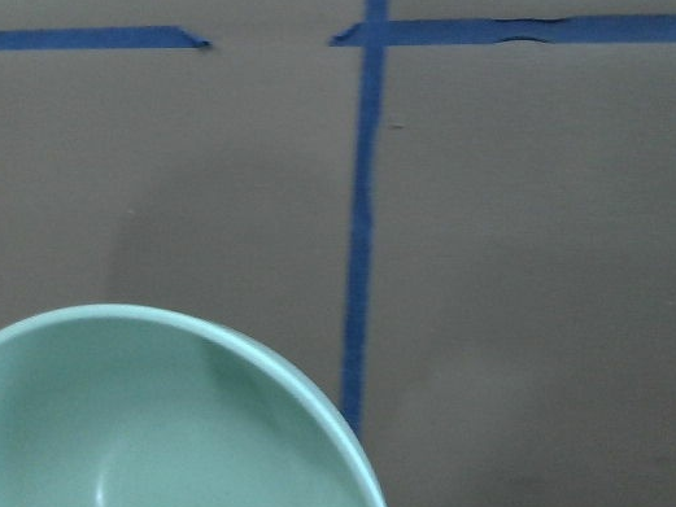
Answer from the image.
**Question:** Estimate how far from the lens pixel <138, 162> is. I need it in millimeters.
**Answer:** I'd estimate 274 millimeters.

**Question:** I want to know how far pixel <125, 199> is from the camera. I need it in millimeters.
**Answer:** Depth: 276 millimeters.

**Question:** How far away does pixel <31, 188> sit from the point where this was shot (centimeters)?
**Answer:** About 29.1 centimeters from the camera.

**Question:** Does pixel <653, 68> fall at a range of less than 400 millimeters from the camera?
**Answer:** yes

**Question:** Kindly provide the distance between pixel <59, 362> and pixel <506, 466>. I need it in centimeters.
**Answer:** About 16.4 centimeters apart.

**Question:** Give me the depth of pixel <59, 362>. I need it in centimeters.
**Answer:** That's 18.3 centimeters.

